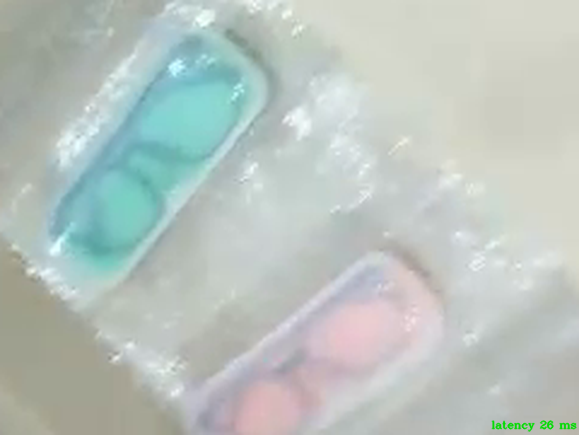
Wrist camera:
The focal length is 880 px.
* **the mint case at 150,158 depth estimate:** 47.4 centimetres.
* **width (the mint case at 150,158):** 5.5 centimetres.
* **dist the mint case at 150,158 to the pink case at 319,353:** 14.7 centimetres.
